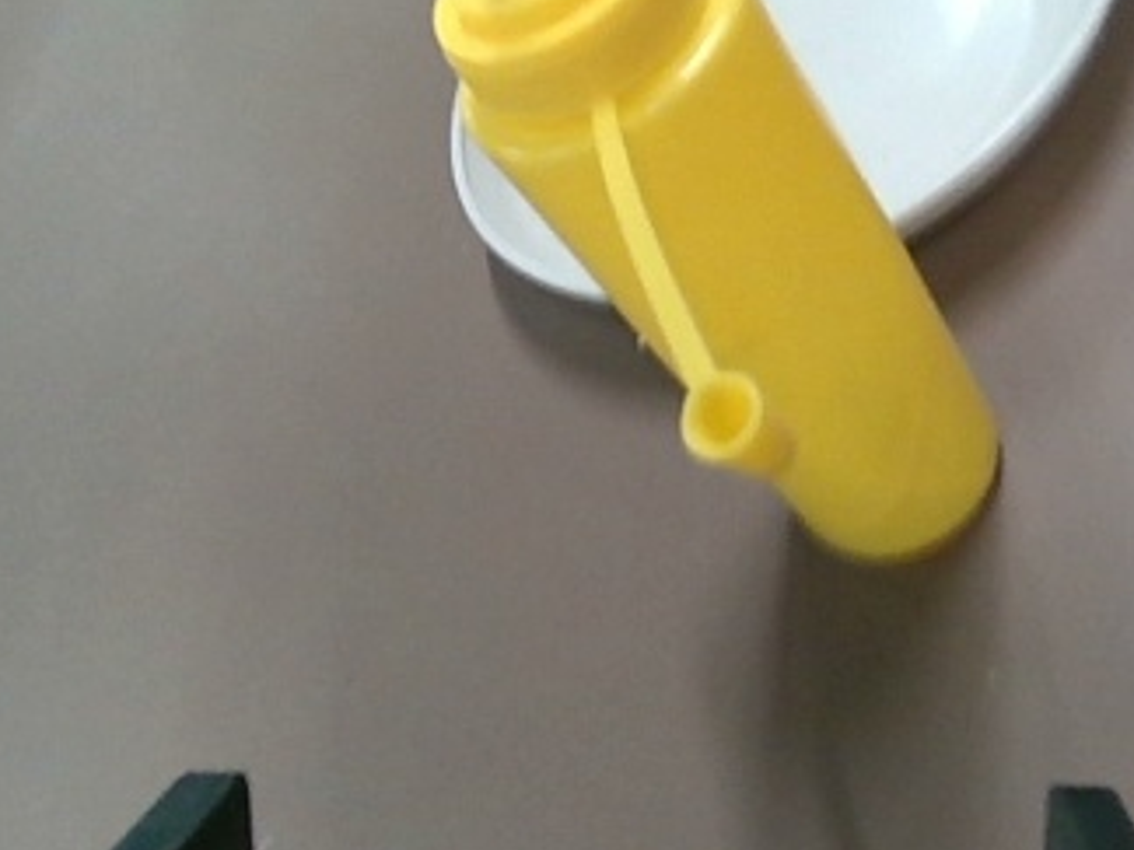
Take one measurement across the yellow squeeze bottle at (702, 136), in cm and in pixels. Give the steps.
Actual span: about 4.4 cm
Edge pixels: (549, 225), (801, 80)
Apparent span = sqrt((801 - 549)^2 + (225 - 80)^2) = 291 px
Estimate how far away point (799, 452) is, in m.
0.248
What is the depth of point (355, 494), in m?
0.367
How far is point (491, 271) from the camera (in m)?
0.394
